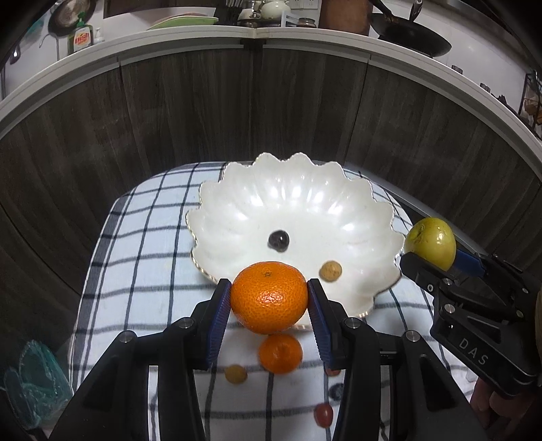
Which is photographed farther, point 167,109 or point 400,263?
point 167,109

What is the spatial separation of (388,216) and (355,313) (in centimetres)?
16.6

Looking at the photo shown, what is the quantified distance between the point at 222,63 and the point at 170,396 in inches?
27.43

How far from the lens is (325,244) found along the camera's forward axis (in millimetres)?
298

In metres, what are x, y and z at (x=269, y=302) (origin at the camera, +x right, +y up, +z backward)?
(0.001, -0.035, -0.098)

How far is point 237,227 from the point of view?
30.5 cm

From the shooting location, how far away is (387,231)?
26.0 cm

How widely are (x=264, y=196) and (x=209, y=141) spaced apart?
40.5 cm

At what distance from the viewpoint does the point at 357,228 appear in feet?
1.004

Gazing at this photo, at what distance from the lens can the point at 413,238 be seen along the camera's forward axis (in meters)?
0.133

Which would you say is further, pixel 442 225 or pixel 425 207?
pixel 425 207

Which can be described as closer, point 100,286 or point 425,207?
point 100,286

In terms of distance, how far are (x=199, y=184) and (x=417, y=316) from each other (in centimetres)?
43.3

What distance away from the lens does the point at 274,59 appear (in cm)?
48.8

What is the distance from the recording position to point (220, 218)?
28.9cm

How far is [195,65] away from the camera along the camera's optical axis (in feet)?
1.328

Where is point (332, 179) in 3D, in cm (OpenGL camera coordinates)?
(10.9, 8.6, -33.5)

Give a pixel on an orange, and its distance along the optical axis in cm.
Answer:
[269,297], 9.9 cm
